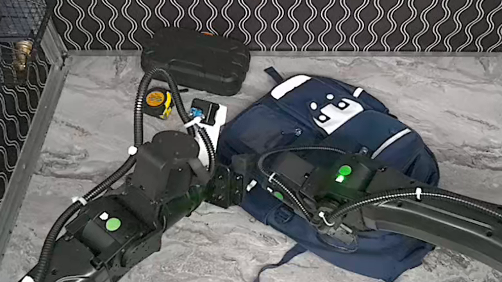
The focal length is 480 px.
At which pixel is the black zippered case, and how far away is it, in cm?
(218, 63), 112.6 cm
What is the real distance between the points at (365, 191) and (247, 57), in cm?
65.3
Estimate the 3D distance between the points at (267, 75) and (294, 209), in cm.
58.5
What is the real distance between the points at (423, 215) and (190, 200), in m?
0.281
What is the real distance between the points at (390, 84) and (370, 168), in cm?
62.8
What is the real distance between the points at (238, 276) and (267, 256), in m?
0.066
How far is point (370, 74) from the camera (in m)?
1.189
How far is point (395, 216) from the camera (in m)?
0.526
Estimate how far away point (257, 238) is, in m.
0.926
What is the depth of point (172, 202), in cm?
55.3
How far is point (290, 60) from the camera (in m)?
1.219
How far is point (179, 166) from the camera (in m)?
0.538
